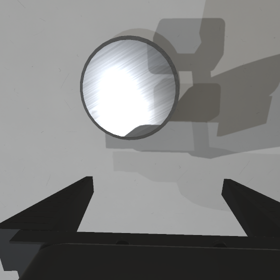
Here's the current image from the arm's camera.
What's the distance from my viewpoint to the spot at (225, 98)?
16.6 cm

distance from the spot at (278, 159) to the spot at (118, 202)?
19.1 cm

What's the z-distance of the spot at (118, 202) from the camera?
20.7 cm

